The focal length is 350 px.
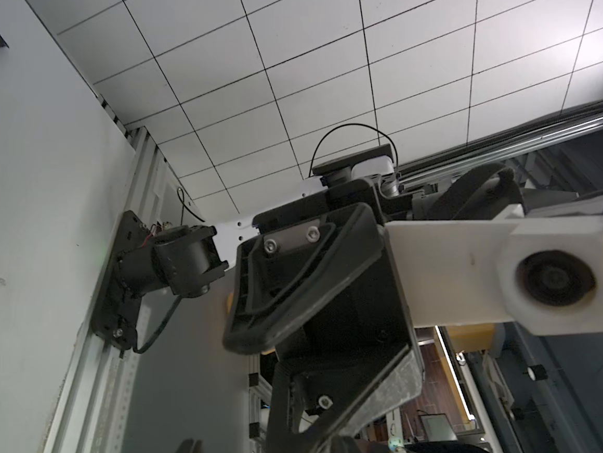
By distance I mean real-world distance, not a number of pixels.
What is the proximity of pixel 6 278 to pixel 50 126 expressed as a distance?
7.80 inches

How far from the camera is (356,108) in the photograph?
2.287ft

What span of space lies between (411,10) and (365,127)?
7.43 inches

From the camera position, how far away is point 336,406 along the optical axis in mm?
128

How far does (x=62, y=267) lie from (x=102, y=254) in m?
0.074

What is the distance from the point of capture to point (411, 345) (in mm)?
162

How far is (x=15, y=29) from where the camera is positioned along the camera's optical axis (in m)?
0.395

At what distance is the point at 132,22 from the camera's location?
537mm

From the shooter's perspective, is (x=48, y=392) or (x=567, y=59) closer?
(x=48, y=392)

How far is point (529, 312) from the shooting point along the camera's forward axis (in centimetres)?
14.2

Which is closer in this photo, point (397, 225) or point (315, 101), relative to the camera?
point (397, 225)

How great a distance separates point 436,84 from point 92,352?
692 mm

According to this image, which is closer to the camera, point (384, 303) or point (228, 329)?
point (228, 329)

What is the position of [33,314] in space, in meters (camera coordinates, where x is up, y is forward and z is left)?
(-0.084, 0.321, 0.275)

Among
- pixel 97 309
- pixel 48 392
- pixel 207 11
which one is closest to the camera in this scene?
pixel 48 392

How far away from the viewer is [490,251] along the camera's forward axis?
0.155 meters

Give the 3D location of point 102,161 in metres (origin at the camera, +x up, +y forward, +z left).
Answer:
(0.091, 0.498, 0.299)

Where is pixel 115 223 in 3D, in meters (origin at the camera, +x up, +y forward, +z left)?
(0.004, 0.493, 0.278)

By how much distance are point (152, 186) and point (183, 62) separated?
205mm

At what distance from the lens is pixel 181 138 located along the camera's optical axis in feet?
2.221

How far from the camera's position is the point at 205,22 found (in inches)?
21.90

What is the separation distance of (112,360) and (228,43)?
0.485 m

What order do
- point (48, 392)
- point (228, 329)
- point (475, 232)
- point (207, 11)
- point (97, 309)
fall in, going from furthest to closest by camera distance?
1. point (207, 11)
2. point (97, 309)
3. point (48, 392)
4. point (475, 232)
5. point (228, 329)
